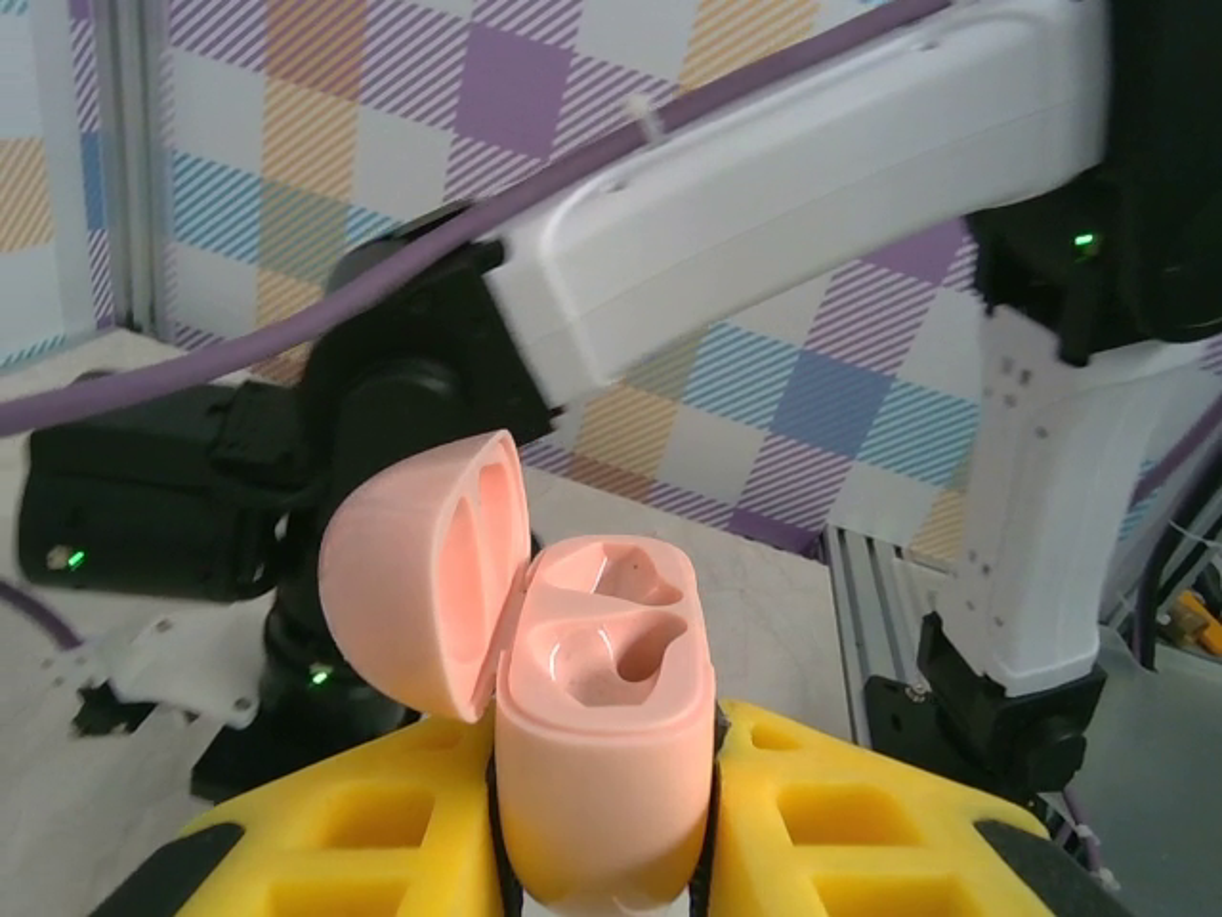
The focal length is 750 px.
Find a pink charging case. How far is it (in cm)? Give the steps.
Pixel: (587, 639)
Edge pixels: (403, 462), (701, 843)
Apparent size = sqrt((701 - 403)^2 + (843 - 462)^2) = 484 px
Physical size ≈ 4.7 cm
Depth = focal length * physical size / apparent size = 750 * 4.7 / 484 = 7.3 cm
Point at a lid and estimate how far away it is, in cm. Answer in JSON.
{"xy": [426, 545], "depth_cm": 6.4}
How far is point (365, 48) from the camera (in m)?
0.634
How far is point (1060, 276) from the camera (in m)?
0.250
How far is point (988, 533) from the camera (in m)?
0.346
